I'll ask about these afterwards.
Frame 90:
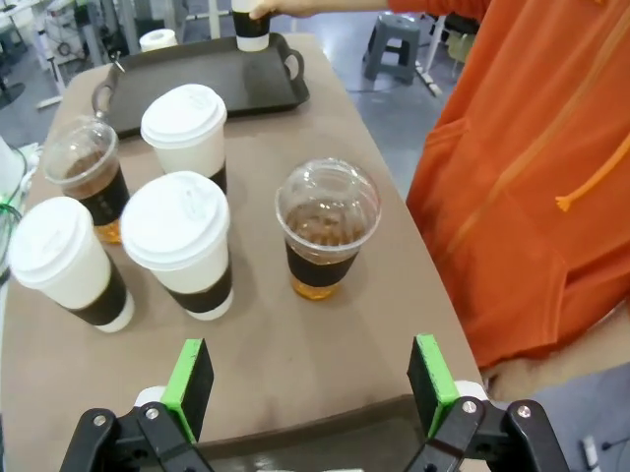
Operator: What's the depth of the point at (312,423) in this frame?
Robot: 33.1 cm
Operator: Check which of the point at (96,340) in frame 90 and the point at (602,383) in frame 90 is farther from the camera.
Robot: the point at (602,383) in frame 90
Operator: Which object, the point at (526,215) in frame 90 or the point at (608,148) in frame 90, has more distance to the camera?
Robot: the point at (526,215) in frame 90
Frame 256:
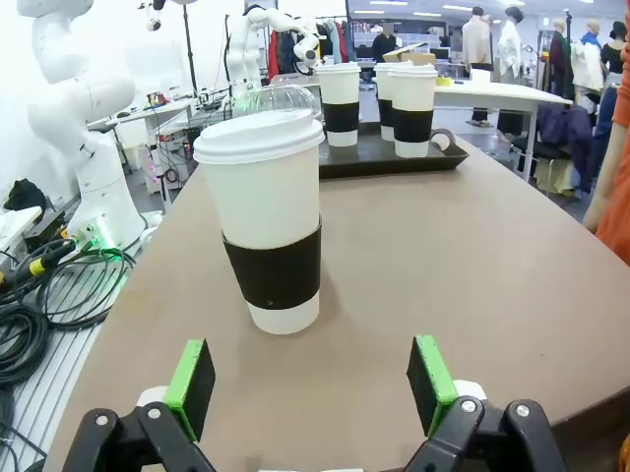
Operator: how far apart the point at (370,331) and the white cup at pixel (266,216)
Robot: 13.1 cm
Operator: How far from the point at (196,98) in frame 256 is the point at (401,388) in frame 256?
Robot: 258.5 cm
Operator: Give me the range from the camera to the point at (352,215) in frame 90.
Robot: 27.3 cm
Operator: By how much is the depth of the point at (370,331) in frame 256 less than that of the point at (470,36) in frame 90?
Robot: 193.5 cm
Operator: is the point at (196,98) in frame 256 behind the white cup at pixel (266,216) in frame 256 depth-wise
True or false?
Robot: true
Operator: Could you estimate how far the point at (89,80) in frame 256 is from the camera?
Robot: 55.8 cm
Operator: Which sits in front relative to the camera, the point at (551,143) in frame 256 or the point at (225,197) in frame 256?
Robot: the point at (225,197) in frame 256
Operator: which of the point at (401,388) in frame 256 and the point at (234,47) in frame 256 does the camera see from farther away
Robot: the point at (234,47) in frame 256
